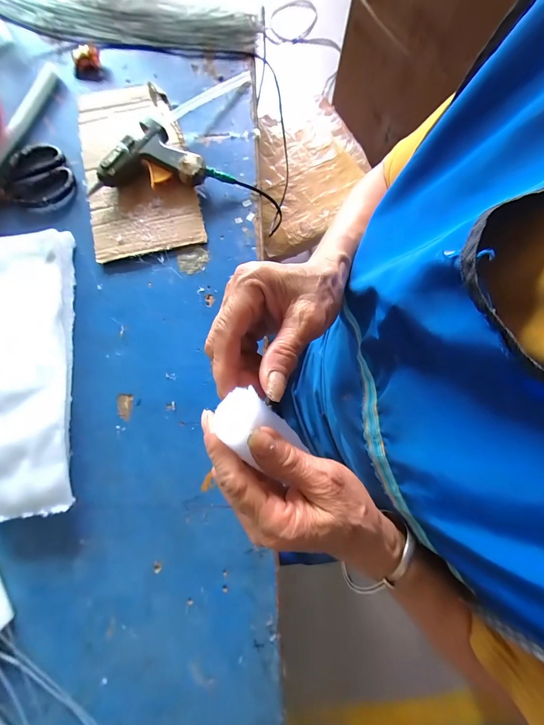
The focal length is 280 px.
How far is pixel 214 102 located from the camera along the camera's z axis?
1.400 feet

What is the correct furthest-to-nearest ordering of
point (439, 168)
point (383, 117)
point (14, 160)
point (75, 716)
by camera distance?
point (383, 117), point (14, 160), point (75, 716), point (439, 168)

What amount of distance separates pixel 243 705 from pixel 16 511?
307 mm

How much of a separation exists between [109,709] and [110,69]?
0.840 meters

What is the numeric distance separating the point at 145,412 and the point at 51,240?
24.9 cm

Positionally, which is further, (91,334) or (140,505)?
(91,334)

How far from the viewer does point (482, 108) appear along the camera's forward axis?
158 mm

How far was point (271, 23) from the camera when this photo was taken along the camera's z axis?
1.153 m

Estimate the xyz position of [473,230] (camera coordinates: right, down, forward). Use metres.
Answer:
(0.091, -0.060, 0.128)

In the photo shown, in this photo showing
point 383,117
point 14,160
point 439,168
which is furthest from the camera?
point 383,117

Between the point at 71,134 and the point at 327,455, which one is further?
the point at 71,134

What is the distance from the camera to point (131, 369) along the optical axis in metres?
0.355

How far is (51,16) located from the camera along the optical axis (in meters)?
0.449

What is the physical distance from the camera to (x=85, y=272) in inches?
14.94

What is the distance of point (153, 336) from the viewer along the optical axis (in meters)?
0.364

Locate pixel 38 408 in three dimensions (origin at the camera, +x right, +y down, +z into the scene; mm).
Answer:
(-263, 51, 321)

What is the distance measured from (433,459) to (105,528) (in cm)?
34.8

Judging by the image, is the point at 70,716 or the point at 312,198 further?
the point at 312,198

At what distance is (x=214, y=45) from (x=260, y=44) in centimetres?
7.2

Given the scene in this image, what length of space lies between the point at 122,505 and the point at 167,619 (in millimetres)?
127

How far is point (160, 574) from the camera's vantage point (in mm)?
312

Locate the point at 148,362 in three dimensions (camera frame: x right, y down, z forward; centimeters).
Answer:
(-15.5, 0.0, 35.6)

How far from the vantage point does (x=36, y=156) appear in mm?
408
